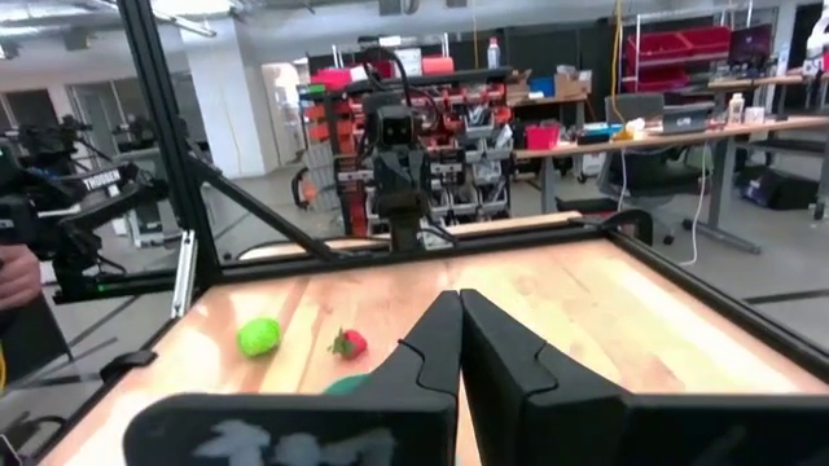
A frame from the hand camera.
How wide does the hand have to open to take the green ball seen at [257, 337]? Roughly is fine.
About 49mm, judging by the image.
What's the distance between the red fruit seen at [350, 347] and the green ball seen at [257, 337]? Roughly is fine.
Best guess: 119mm.
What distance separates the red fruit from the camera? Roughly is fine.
I'd say 492mm.
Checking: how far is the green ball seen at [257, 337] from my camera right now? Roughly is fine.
Estimated at 511mm.
